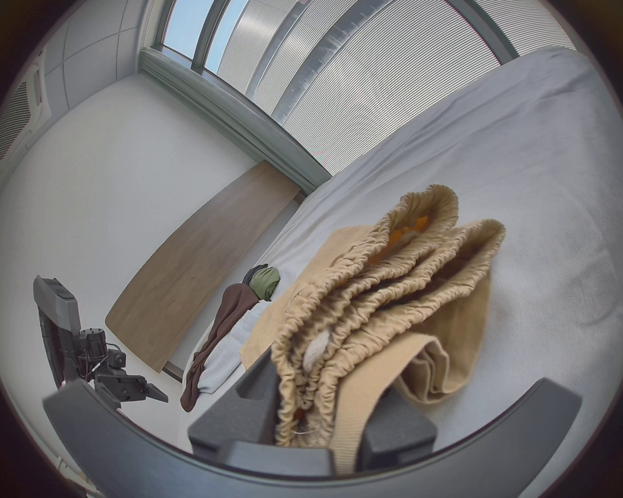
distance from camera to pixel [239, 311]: 372 mm
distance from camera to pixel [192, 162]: 962 mm
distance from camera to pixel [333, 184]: 840 mm
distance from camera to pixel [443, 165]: 198 mm
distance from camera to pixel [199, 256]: 813 mm
